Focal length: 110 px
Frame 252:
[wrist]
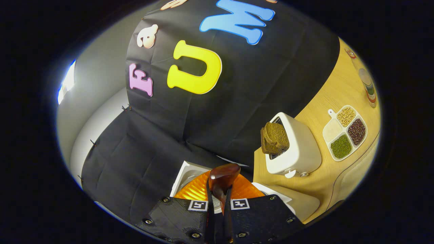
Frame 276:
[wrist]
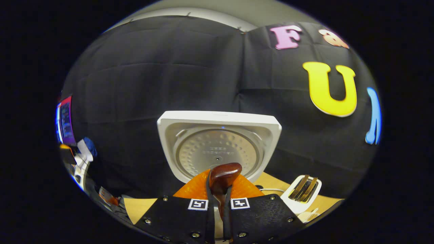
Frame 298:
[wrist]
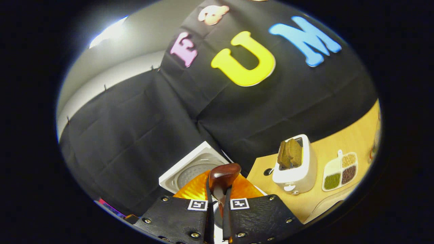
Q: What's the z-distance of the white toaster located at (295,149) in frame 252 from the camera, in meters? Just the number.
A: 0.217
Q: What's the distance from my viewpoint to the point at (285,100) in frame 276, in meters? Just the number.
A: 0.511
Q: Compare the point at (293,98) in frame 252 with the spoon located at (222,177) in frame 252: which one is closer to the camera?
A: spoon located at (222,177) in frame 252
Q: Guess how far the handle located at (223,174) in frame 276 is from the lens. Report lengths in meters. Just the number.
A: 0.090
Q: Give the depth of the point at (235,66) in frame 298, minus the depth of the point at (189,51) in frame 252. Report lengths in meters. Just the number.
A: 0.087
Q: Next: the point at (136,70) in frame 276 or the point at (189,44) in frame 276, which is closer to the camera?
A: point at (136,70) in frame 276
